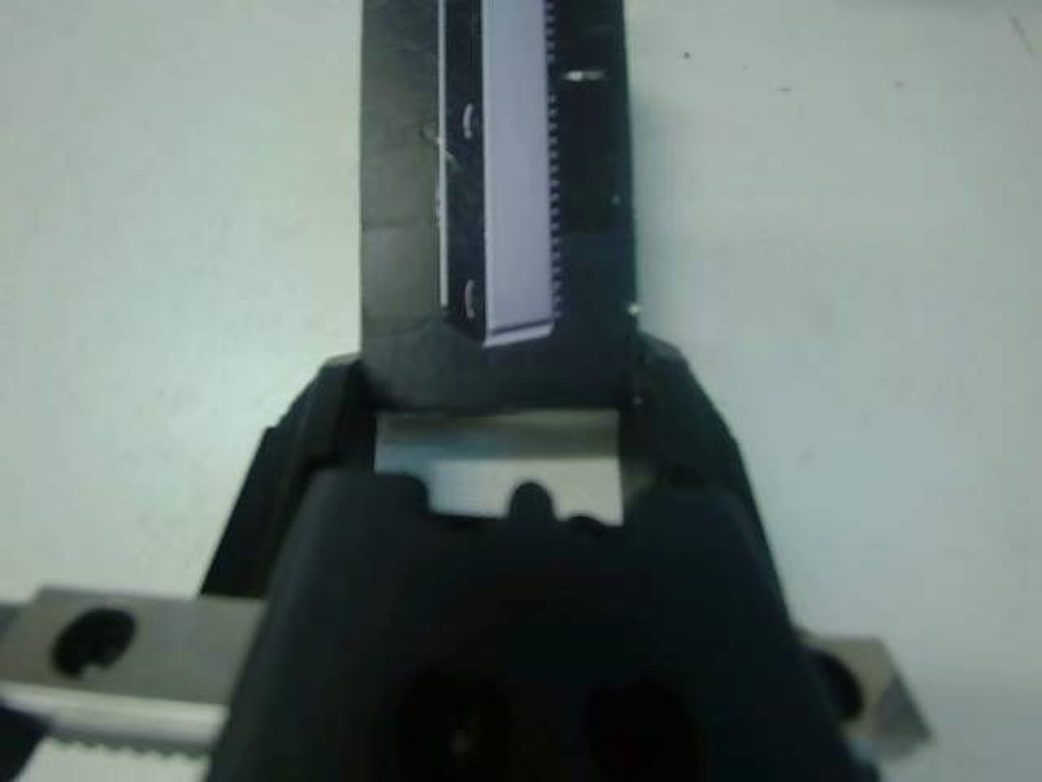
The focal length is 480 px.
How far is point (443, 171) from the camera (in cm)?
10.0
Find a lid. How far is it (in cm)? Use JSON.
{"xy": [497, 181], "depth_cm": 9.8}
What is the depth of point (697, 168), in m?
0.134
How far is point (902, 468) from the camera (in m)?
0.106
